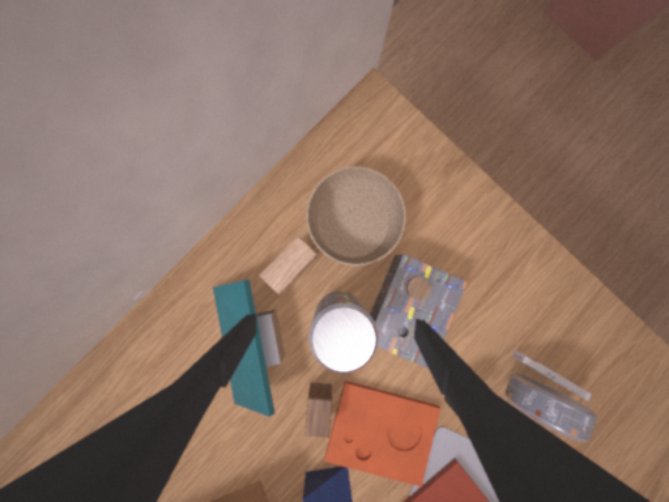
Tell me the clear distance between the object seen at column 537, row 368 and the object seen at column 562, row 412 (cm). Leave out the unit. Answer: 0.9
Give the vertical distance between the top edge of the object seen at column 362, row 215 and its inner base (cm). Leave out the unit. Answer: 4.6
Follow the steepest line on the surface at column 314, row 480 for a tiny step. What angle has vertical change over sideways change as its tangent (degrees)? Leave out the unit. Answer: 89
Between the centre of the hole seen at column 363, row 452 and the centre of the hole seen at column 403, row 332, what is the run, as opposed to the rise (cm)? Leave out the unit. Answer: 17.2
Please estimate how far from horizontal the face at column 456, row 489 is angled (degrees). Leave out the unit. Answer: 0
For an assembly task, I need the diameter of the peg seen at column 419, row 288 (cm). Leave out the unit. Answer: 2.8
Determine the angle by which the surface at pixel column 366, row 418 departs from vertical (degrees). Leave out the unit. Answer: 90
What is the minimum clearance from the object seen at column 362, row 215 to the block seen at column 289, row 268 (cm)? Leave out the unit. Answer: 0.6
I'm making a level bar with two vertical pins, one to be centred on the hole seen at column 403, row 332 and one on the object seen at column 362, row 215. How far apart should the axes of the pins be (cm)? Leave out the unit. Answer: 15.4
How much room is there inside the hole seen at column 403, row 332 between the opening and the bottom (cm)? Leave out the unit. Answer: 1.2
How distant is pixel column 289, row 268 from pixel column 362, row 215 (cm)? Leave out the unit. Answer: 12.8
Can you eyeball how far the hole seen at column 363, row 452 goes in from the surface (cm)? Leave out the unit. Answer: 0.5
